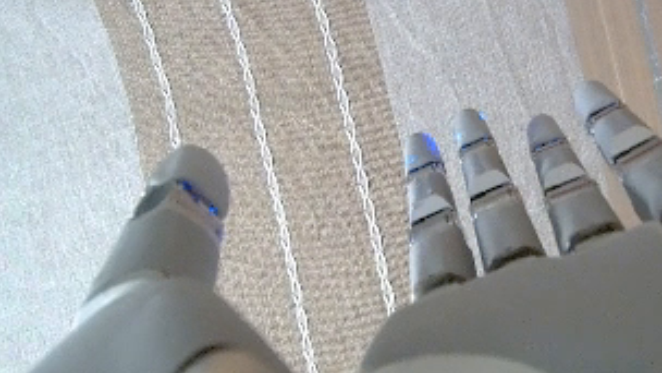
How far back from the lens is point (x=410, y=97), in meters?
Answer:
Around 0.547 m.
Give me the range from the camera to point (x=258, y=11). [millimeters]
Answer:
I'd say 600 mm.
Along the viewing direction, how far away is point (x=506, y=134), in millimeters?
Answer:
About 511 mm.
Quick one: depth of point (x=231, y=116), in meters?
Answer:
Approximately 0.625 m.
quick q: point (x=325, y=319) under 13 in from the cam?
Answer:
No
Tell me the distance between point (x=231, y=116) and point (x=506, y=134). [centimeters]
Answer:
Straight line: 32.9 cm.
